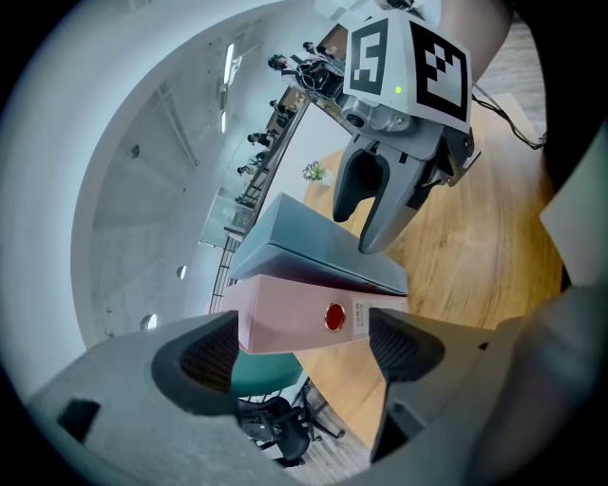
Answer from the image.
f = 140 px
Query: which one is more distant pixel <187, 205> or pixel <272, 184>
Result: pixel <187, 205>
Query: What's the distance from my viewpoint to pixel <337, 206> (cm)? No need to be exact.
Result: 18
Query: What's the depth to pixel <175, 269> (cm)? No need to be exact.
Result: 430
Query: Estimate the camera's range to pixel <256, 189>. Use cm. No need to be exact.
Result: 361
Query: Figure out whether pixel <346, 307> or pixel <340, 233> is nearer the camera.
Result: pixel <346, 307>
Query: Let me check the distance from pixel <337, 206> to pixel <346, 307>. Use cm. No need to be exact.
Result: 12
